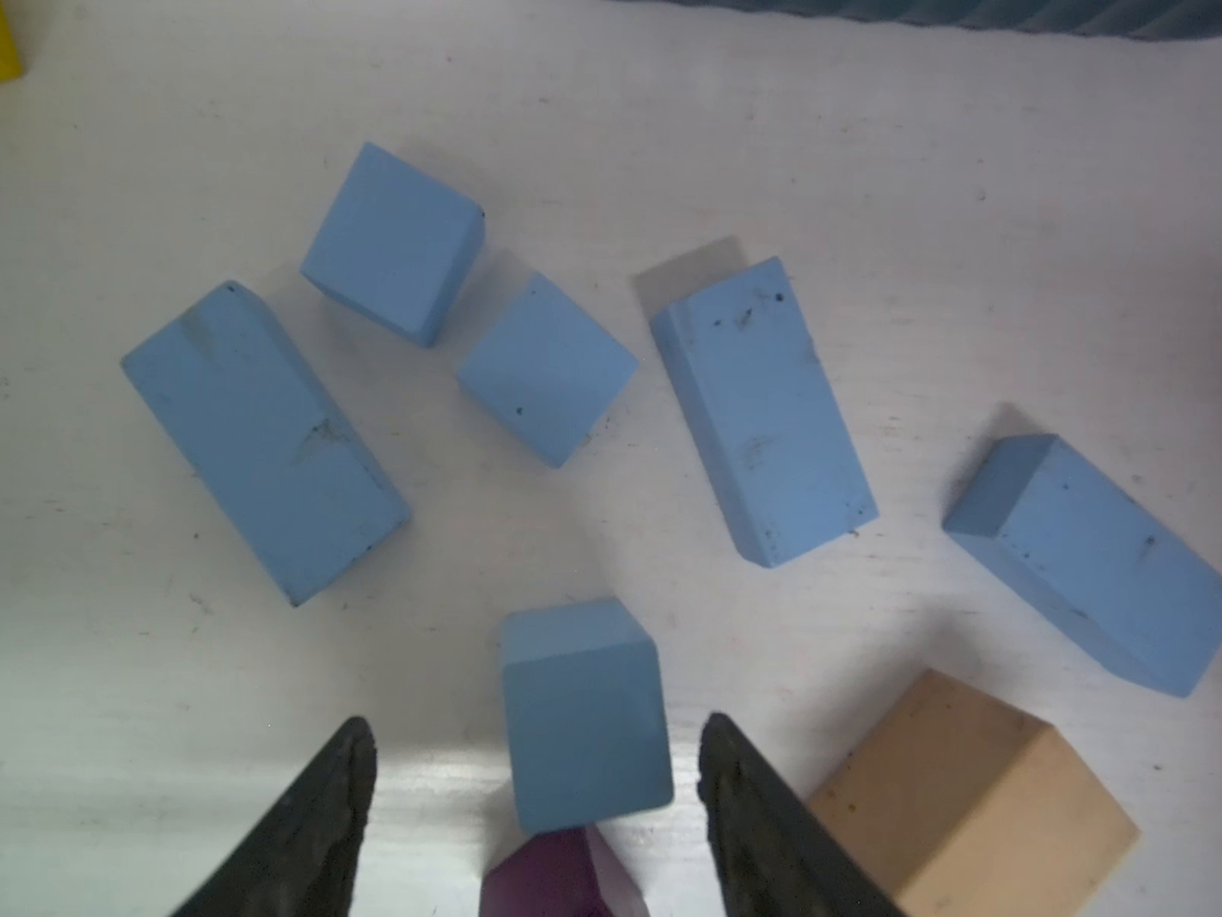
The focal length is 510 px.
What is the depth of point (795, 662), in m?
0.128
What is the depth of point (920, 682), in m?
0.128
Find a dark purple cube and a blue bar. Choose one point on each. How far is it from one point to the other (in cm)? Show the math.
Dark purple cube: at (544, 882), depth ≈ 10.7 cm
Blue bar: at (262, 440), depth ≈ 10.7 cm
Difference in the image plane ≈ 10.4 cm
Depth difference = 10.7 - 10.7 = 0.0 cm
Total distance = √(difference in the image plane² + depth difference²) = √(10.4² + 0.0²) = 10.4 cm
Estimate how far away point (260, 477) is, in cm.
10.7
